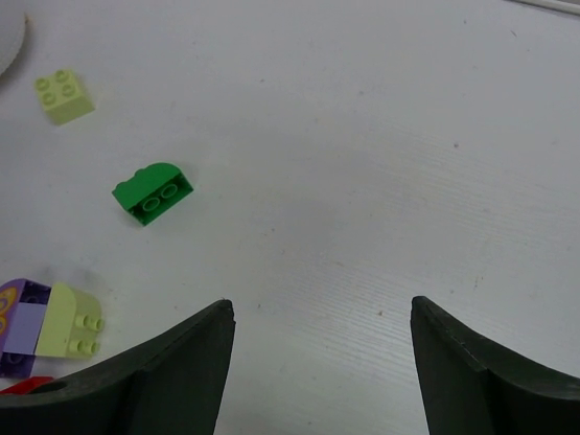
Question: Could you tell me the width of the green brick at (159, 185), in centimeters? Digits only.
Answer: 4.6

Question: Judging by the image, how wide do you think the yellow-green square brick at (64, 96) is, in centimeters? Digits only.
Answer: 3.4

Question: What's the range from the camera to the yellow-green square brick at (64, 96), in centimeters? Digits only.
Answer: 32.7

